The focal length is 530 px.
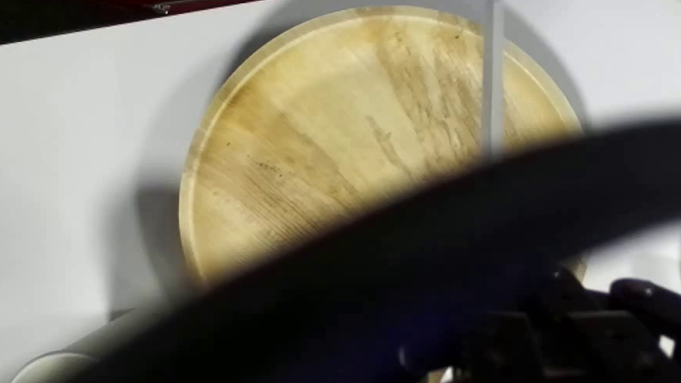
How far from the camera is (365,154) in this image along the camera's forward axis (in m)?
0.34

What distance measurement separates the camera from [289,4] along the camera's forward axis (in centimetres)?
33.3

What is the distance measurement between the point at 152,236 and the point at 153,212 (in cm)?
1.6

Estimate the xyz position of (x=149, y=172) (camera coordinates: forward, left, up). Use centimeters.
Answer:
(35.7, 12.4, 1.3)

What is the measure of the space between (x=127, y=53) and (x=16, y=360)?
226 mm

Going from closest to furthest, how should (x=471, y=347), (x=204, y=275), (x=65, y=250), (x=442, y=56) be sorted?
(x=471, y=347) < (x=442, y=56) < (x=204, y=275) < (x=65, y=250)

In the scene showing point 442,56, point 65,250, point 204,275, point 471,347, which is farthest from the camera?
point 65,250

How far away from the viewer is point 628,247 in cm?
34.3

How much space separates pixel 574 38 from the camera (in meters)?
0.32

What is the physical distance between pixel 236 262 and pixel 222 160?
69mm

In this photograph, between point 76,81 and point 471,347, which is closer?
point 471,347

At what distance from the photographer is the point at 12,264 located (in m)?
0.37

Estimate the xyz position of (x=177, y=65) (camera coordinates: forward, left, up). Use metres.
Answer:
(0.344, 0.103, 0.080)

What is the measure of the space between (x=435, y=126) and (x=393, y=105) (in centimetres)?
3.0

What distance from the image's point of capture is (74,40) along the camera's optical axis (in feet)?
1.14

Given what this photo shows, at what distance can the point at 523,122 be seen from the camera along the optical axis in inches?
12.89

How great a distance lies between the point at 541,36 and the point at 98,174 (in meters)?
0.30

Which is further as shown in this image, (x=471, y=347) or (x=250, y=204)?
(x=250, y=204)

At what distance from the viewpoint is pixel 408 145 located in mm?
337

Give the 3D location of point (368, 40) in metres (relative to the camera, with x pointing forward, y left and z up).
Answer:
(0.318, -0.017, 0.091)

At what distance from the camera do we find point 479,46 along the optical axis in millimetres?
310

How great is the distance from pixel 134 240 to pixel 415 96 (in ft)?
0.68

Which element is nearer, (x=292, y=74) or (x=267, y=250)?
(x=292, y=74)
